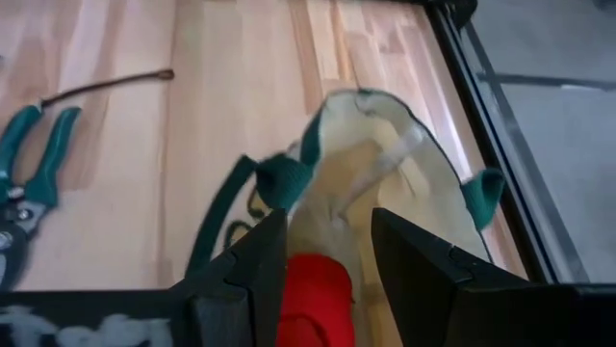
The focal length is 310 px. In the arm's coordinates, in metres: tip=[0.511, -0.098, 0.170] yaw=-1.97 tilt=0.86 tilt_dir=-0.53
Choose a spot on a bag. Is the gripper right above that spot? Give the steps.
Bag: at (367, 162)
Where the gripper would land: (299, 273)
Offset right in the image ≈ 0.039 m
Offset up in the image ≈ 0.066 m
Image right, in the arm's axes = (cos(yaw), sin(yaw)) = (cos(-1.97), sin(-1.97)) = (-0.389, -0.921)
Image up, in the arm's axes = (-sin(yaw), cos(yaw)) = (0.921, -0.389)
Move = offset right * image right + offset up * image up = 0.039 * (-0.389, -0.921) + 0.066 * (0.921, -0.389) = (0.046, -0.062) m
New position = tip + move = (0.511, -0.098) + (0.046, -0.062) = (0.557, -0.160) m
Distance to move = sqrt(0.046^2 + (-0.062)^2) = 0.077 m
Lined up (within 0.02 m)? 0.077 >= 0.02, so no
